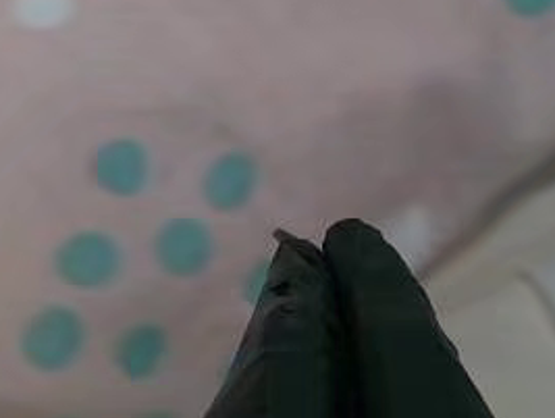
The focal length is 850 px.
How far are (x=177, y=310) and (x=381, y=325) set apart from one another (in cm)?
11.6

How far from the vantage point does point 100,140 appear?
183 millimetres

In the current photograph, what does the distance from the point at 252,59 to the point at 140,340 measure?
0.242ft

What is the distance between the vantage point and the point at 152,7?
20.2 cm

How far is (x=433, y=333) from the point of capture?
0.08 metres

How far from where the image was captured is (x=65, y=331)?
172 mm

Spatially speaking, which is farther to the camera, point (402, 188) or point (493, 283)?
point (493, 283)

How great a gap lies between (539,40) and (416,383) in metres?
0.22

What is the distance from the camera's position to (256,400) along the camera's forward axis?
72 millimetres

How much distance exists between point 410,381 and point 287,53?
0.498 ft

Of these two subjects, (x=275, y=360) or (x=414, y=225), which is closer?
(x=275, y=360)

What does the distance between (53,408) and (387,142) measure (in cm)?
11.3

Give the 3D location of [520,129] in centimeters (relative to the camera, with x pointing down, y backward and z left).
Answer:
(-2.5, -26.5, -7.5)

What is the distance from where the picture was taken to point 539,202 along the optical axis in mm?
328

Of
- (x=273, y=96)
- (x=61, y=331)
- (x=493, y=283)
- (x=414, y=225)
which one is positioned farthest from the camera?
(x=493, y=283)

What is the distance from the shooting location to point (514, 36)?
262 mm

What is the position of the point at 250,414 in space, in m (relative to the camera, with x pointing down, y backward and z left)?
(0.017, -0.071, 0.002)

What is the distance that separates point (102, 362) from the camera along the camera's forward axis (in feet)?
0.58

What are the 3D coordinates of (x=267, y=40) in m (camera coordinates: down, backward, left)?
(-0.042, -0.213, 0.003)

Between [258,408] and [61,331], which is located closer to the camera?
[258,408]

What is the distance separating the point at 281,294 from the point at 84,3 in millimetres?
128

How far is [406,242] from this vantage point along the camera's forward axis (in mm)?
251

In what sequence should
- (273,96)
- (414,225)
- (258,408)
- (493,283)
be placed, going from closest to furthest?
(258,408), (273,96), (414,225), (493,283)
